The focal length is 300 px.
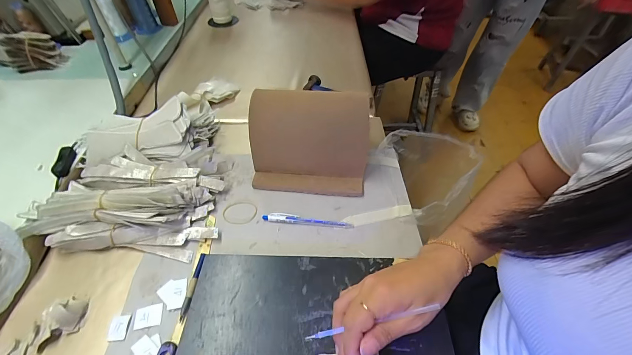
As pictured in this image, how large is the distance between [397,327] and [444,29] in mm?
1115

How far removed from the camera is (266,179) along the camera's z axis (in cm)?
51.1

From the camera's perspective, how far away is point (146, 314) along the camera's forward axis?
37.6 cm

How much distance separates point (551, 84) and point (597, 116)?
2020mm

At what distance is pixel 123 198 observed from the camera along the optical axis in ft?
1.459

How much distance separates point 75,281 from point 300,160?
0.361 m

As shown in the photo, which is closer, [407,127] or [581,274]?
[581,274]

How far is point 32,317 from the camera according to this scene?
37.5 centimetres

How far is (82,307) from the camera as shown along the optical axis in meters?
0.376

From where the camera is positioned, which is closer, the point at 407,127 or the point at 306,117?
the point at 306,117

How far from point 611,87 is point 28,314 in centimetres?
64.2

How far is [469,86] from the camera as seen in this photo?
1582mm

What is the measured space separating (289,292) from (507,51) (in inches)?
61.42

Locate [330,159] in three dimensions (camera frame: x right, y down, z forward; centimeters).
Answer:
(2.6, -3.1, 52.3)

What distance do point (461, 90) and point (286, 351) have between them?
1.679 m

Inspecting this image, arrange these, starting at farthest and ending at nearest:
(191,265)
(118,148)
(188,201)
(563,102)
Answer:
(118,148), (188,201), (191,265), (563,102)

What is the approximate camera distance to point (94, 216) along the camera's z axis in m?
0.438

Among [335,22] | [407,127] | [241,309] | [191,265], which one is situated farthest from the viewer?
[407,127]

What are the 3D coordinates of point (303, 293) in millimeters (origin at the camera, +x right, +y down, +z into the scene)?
(-16, 144, 370)

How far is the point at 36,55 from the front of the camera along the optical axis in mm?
703

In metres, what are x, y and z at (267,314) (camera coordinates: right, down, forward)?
(-0.058, 0.162, 0.353)

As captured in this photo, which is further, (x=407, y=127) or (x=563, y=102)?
(x=407, y=127)

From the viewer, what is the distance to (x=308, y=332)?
0.342 meters
